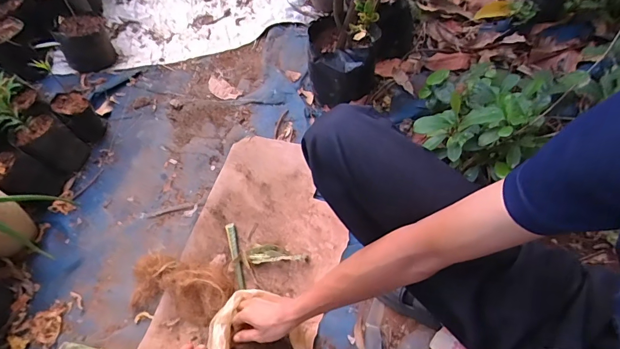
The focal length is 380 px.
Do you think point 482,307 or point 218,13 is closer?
point 482,307

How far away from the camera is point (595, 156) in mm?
271

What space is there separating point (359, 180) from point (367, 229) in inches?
2.93

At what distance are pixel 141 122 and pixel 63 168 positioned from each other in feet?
0.821

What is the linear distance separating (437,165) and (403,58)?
82.6 centimetres

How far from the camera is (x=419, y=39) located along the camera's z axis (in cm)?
124.0

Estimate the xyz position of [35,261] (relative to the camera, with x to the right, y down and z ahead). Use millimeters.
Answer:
(-677, 215, 938)

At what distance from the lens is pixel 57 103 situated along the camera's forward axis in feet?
3.441

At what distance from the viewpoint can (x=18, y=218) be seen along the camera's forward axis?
3.145 ft

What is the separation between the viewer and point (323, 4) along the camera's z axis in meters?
1.385

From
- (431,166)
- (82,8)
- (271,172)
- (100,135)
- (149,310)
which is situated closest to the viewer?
(431,166)

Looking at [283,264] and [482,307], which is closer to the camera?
[482,307]

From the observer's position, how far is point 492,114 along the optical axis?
62.7 cm

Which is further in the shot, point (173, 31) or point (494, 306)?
point (173, 31)

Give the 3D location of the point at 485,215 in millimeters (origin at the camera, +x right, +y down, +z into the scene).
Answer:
(166, 39, 359)

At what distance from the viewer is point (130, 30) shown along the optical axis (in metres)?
1.476

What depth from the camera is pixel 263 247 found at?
2.998 ft

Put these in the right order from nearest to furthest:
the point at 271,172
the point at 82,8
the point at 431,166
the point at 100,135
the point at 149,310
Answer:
the point at 431,166 → the point at 149,310 → the point at 271,172 → the point at 100,135 → the point at 82,8

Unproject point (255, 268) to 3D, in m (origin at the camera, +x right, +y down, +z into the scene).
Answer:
(-0.128, 0.223, 0.899)

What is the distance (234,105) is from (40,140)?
0.523m

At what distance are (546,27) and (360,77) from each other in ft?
2.082

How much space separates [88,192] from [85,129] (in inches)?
7.41

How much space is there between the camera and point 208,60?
1330 millimetres
